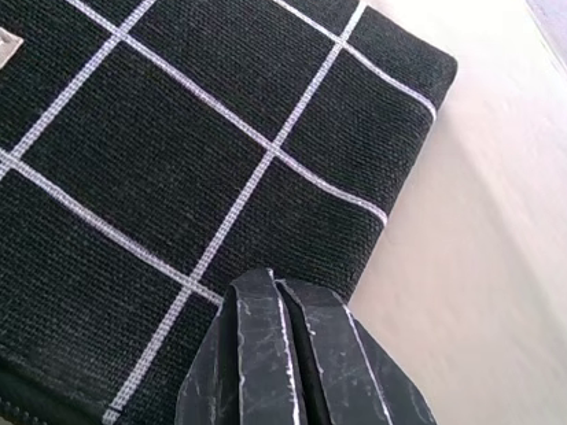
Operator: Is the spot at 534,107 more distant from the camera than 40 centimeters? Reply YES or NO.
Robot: NO.
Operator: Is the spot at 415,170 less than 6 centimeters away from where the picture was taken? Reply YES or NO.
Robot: NO.
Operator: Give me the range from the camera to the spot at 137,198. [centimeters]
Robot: ~9.7 centimeters.
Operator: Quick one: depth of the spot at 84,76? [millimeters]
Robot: ~102 millimeters.
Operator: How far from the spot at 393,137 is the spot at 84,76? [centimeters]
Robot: ~6.7 centimeters.
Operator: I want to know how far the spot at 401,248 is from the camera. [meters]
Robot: ~0.127 meters.
